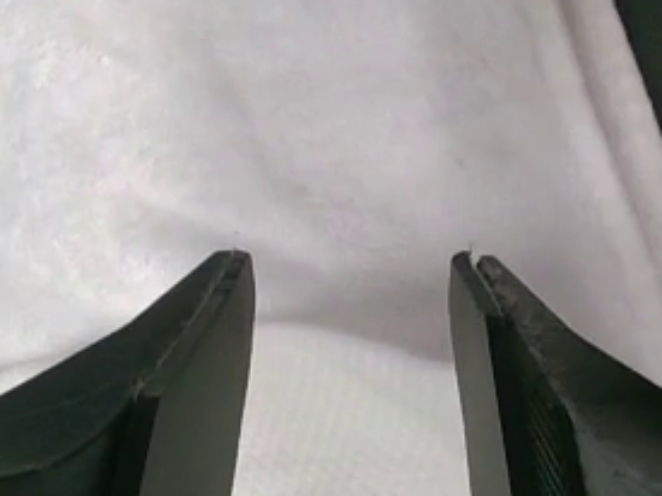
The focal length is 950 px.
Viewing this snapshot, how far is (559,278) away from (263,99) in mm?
93

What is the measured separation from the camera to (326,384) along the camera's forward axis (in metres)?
0.28

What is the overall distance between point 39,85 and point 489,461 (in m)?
0.20

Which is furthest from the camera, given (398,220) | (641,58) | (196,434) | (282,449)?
(282,449)

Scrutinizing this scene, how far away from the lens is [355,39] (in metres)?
0.24

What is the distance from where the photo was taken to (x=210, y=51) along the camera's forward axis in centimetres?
25.3

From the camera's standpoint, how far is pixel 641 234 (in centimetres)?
24.1

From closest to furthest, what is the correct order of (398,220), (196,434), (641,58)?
(196,434)
(641,58)
(398,220)

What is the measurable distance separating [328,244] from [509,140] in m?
0.06

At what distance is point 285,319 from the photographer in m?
0.27

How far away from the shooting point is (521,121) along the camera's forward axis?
238 mm

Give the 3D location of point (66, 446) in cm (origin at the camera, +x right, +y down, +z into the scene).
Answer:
(-1.9, 1.4, 7.1)

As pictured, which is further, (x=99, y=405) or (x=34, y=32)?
(x=34, y=32)

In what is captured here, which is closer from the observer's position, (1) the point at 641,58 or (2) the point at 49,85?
(1) the point at 641,58

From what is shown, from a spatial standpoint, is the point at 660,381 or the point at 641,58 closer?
the point at 641,58

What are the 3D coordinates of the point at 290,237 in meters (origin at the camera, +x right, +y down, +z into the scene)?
(-0.011, -0.003, 0.264)

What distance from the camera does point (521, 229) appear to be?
0.25m

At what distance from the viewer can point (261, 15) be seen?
244 millimetres

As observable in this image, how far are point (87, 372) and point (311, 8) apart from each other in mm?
163

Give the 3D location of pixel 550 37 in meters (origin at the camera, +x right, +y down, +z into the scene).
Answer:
(0.054, -0.052, 0.226)

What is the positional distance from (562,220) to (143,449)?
0.598 feet

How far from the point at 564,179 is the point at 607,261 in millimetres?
25

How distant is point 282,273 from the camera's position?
0.27 meters
